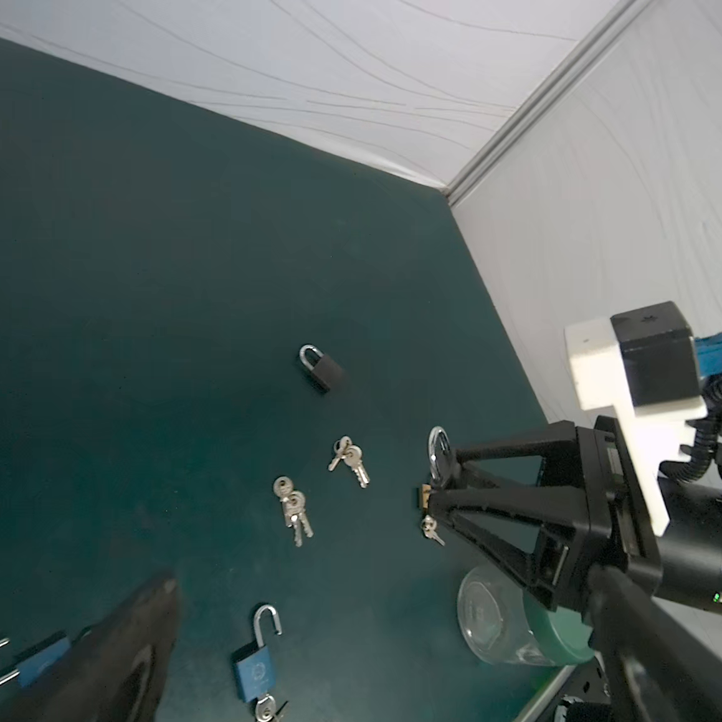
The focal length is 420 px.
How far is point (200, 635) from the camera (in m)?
0.294
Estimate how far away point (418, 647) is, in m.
0.390
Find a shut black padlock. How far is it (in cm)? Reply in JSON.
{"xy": [323, 369], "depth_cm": 45.1}
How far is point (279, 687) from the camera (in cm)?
30.9
